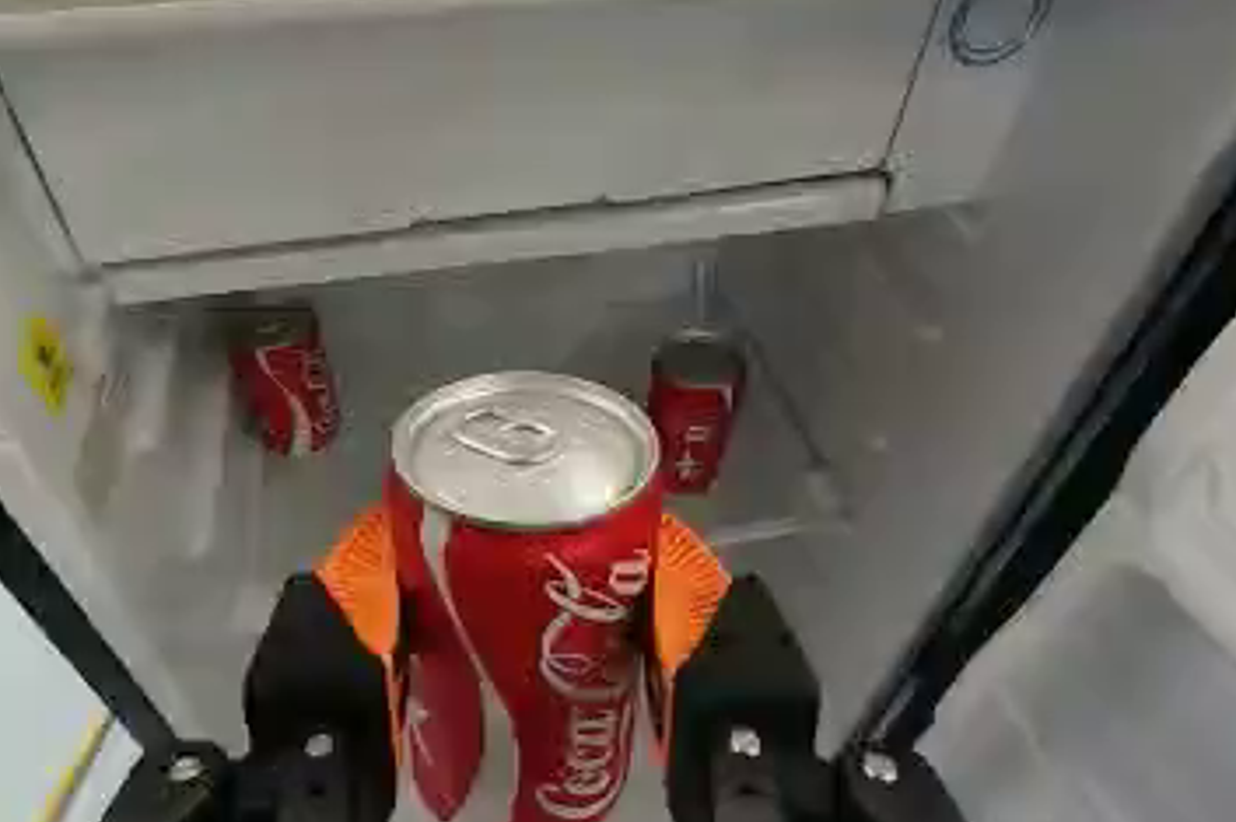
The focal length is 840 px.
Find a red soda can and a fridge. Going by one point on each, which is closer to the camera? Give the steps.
Red soda can: pixel (698, 365), depth: about 50.2 cm
Fridge: pixel (1118, 148), depth: about 30.3 cm
Comparison: 30.3 < 50.2
Answer: fridge
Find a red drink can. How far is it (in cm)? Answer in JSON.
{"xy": [519, 487], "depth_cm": 16.4}
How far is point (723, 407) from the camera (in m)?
0.503
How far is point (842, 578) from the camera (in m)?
0.567
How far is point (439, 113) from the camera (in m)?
0.299
